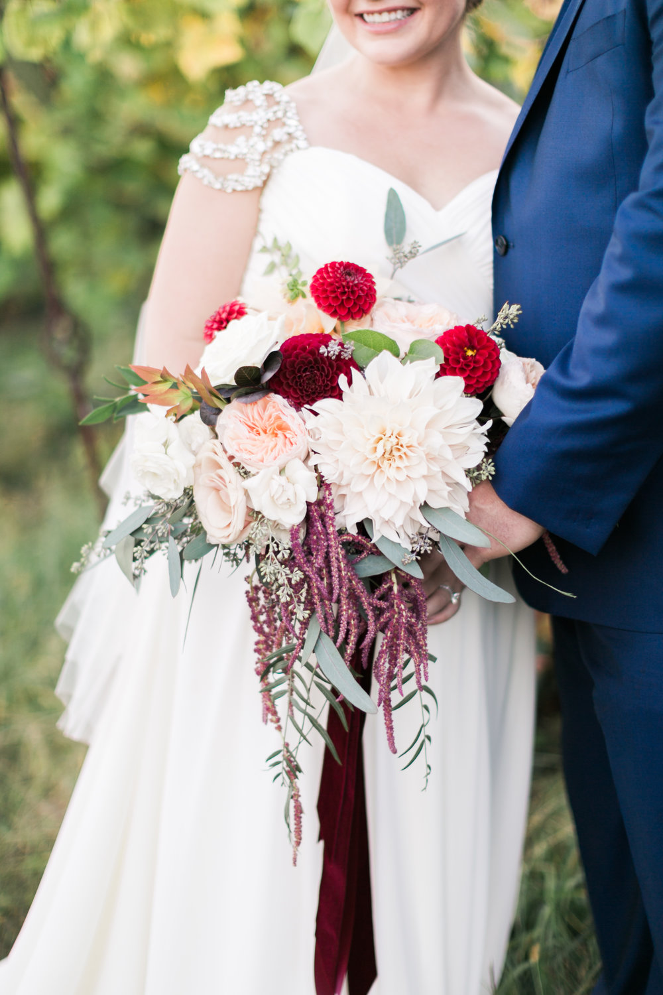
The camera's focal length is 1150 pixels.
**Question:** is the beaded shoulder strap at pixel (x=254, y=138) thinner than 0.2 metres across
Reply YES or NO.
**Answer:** YES

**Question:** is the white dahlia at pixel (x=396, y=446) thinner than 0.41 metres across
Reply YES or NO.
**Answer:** YES

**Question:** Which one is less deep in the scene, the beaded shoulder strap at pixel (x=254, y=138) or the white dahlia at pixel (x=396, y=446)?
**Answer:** the white dahlia

